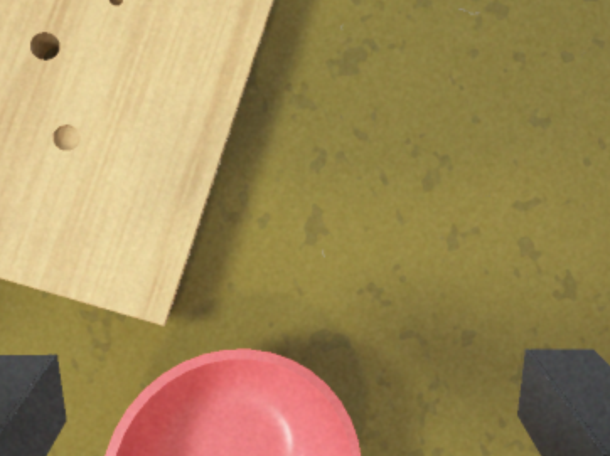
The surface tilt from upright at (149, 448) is 43°.
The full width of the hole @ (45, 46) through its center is 0.9 centimeters.
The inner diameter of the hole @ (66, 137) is 0.8 centimeters.
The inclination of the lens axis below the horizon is 80°.
